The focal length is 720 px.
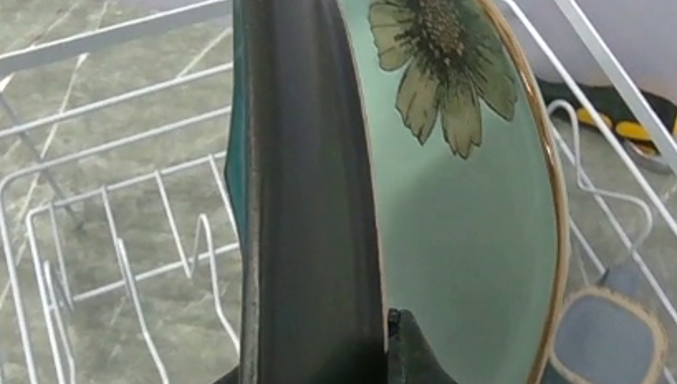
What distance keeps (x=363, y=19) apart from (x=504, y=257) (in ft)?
0.416

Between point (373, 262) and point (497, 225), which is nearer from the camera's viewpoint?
point (373, 262)

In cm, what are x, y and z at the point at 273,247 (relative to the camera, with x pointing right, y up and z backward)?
(-0.7, -0.7, -8.5)

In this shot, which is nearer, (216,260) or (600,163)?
(216,260)

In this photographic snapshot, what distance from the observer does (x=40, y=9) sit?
0.519m

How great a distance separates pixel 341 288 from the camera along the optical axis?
100 millimetres

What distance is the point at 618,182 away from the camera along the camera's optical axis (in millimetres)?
427

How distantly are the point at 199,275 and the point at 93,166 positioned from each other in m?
0.104

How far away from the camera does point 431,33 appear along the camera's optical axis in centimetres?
28.2

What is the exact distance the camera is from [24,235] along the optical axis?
41.9 cm

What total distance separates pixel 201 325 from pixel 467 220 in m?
0.178

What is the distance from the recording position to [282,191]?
88 millimetres

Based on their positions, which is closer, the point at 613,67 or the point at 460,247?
the point at 460,247

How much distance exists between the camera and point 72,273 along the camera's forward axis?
0.404 meters

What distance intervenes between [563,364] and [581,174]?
0.202 meters

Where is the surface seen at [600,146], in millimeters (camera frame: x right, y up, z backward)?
(165, 28, -444)

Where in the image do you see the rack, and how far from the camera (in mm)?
[62, 57], 342 mm

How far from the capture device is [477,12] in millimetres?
240
